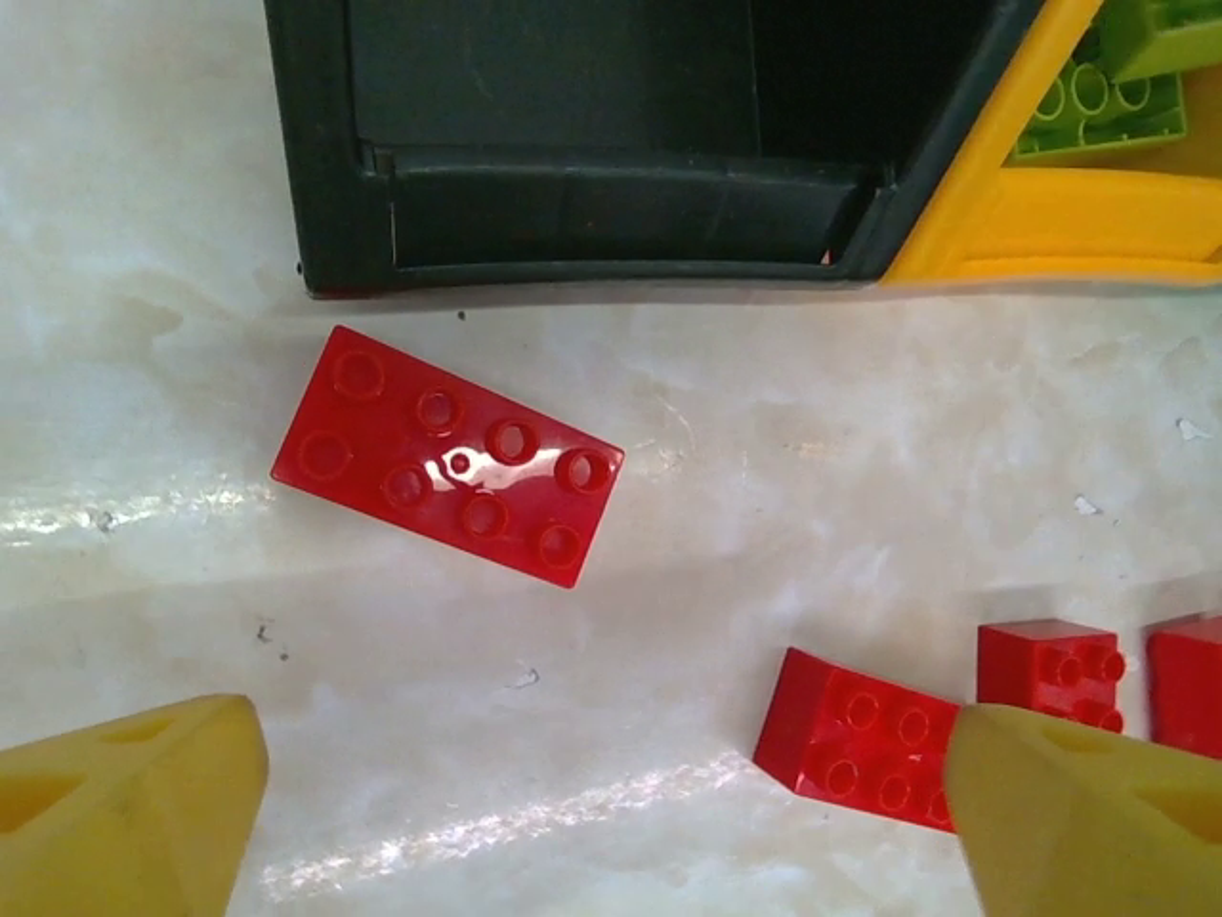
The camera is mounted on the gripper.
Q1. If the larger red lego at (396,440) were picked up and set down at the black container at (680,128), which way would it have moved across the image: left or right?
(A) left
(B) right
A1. (B) right

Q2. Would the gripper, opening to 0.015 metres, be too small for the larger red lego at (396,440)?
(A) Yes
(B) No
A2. (A) Yes

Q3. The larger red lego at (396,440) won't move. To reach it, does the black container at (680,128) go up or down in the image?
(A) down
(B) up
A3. (A) down

